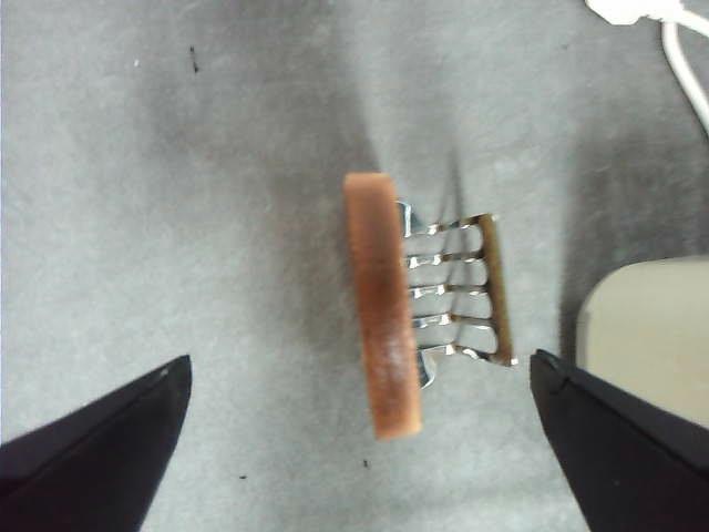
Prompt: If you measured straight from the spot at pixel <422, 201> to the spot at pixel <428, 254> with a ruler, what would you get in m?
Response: 0.034 metres

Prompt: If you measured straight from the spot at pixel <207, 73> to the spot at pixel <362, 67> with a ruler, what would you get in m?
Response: 0.094 metres

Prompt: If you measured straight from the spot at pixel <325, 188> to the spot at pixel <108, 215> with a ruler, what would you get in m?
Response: 0.127 metres

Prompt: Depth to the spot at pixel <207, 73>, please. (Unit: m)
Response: 0.302 metres

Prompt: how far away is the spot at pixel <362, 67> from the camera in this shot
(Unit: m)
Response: 0.313 metres

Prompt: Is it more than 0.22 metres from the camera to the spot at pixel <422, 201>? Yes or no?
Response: Yes

